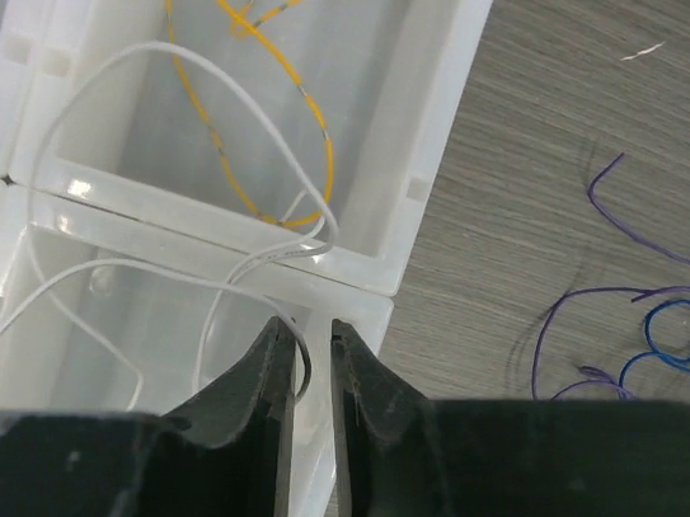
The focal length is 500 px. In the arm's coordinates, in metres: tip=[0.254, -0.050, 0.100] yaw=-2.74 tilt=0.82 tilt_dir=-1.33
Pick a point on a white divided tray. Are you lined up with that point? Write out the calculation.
White divided tray: pixel (381, 46)
Spot straight below the gripper: (307, 328)
Error right in the picture ~ 0.045 m
Error up in the picture ~ 0.116 m
Picture right, in the arm's axes = (cos(yaw), sin(yaw)) = (cos(-2.74), sin(-2.74)) = (-0.920, -0.391)
Picture up, in the arm's axes = (-sin(yaw), cos(yaw)) = (0.391, -0.920)
Move = error right * picture right + error up * picture up = 0.045 * (-0.920, -0.391) + 0.116 * (0.391, -0.920) = (0.004, -0.124) m
Goal = tip + move = (0.254, -0.050) + (0.004, -0.124) = (0.258, -0.174) m
Distance to move = sqrt(0.004**2 + (-0.124)**2) = 0.124 m
Lined up (within 0.02 m)? 0.124 >= 0.02, so no
